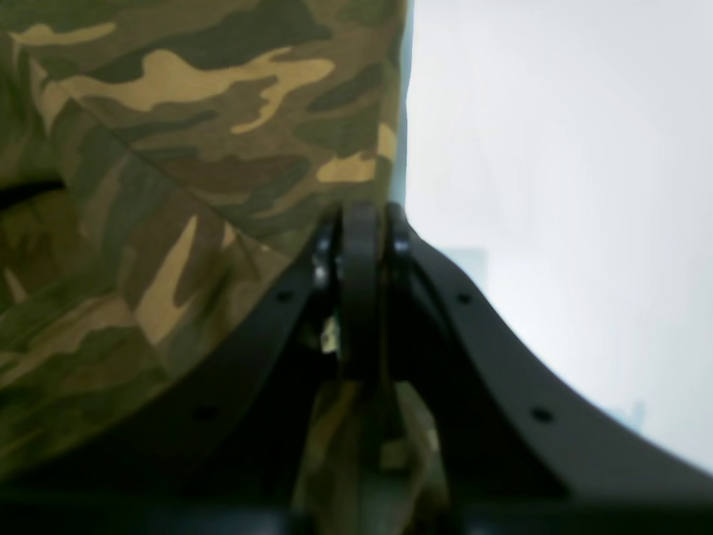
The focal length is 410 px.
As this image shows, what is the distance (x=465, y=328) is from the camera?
0.236 ft

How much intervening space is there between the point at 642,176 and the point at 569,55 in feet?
0.163

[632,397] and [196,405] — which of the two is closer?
[196,405]

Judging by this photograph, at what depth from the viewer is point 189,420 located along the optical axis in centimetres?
5.6

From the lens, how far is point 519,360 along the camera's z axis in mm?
66

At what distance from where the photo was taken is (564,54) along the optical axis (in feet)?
0.451

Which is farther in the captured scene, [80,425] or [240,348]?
[80,425]

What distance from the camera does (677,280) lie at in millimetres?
145

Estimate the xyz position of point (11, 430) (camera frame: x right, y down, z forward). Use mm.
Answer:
(-145, 69, 175)

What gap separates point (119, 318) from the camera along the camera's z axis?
0.163 meters

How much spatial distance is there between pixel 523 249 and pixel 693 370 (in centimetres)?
8.2

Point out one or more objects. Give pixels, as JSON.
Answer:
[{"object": "t-shirt", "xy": [156, 149]}]

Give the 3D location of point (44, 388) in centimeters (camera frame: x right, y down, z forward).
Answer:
(-12.8, 5.0, 17.1)

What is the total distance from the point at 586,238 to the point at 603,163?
27mm

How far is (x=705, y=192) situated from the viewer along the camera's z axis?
0.139 m

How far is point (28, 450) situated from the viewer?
17.4 centimetres
